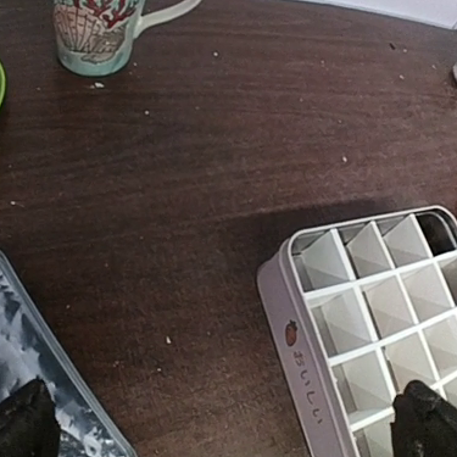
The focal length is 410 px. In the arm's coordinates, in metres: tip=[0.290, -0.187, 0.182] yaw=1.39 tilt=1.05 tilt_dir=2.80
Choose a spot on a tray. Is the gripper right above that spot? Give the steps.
Tray: pixel (358, 319)
Going straight down, the gripper lands at: (149, 428)
Offset right in the image ≈ 0.131 m
Offset up in the image ≈ 0.071 m
Image right, in the arm's axes = (cos(yaw), sin(yaw)) = (cos(1.39), sin(1.39)) = (0.180, 0.984)
Image up, in the arm's axes = (-sin(yaw), cos(yaw)) = (-0.984, 0.180)
Move = offset right · image right + offset up · image up = 0.131 · (0.180, 0.984) + 0.071 · (-0.984, 0.180) = (-0.046, 0.142) m
Goal = tip + move = (0.290, -0.187) + (-0.046, 0.142) = (0.244, -0.045) m
Length of the move = √((-0.046)² + 0.142²) = 0.149 m
Lined up (within 0.02 m)? 0.149 ≥ 0.02, so no
